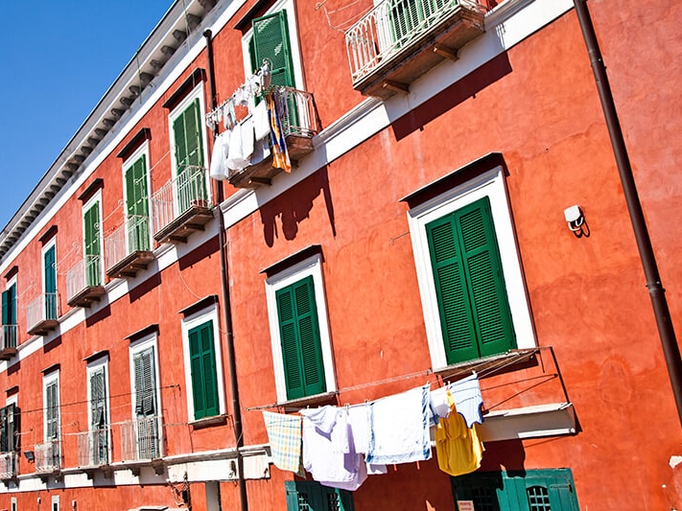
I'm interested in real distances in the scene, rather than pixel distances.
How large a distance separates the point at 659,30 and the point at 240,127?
6549 millimetres

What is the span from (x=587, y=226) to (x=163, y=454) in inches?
407

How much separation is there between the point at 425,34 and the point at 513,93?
4.23 feet

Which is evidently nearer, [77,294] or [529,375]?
[529,375]

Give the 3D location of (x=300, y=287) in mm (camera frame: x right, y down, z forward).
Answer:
(-613, 481, 11116)

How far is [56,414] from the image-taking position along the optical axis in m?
20.3

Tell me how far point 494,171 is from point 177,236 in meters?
7.69

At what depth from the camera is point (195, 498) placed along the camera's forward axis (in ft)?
44.9

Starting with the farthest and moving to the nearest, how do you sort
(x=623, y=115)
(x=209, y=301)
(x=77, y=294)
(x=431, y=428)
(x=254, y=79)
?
(x=77, y=294)
(x=209, y=301)
(x=254, y=79)
(x=431, y=428)
(x=623, y=115)

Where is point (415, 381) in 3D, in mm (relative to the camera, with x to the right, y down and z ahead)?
(934, 1570, 9159)

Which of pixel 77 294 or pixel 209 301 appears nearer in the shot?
pixel 209 301

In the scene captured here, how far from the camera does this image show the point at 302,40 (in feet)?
37.9

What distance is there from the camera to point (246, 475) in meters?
12.2

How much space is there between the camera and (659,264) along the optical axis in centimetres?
687

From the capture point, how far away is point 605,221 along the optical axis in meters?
7.29

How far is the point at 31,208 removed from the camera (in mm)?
23327

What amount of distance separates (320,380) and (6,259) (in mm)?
20196

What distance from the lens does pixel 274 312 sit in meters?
11.7

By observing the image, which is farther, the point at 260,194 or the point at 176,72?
the point at 176,72

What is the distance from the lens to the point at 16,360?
24559 mm

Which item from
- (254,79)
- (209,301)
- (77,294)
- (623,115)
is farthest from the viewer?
(77,294)

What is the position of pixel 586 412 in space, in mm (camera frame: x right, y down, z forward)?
(2444, 1566, 7330)

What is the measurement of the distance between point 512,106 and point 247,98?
190 inches
